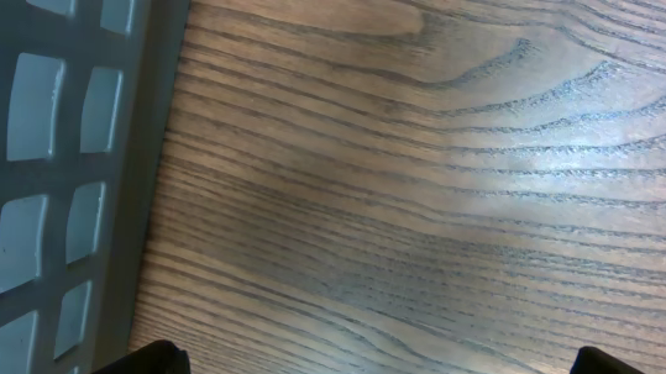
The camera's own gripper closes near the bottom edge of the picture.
am I lined up on the grey basket @ (77,56) to within 40 millimeters
No

Along the tool's pointing axis, how far past the tip is the grey basket @ (77,56)? (in millimeters) Leave out the unit.
42

